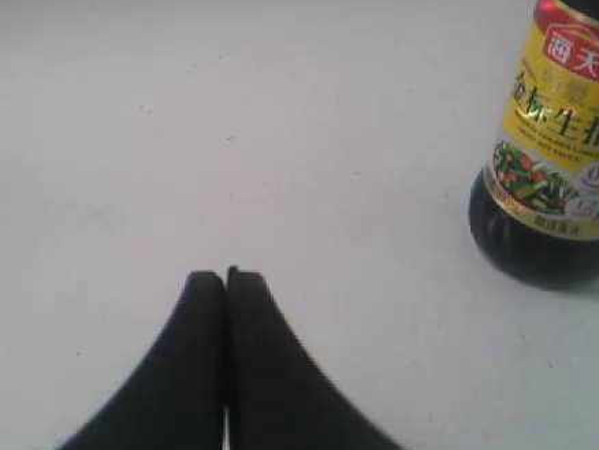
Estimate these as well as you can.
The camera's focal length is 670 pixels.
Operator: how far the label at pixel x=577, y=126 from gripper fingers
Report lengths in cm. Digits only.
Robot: 18.8
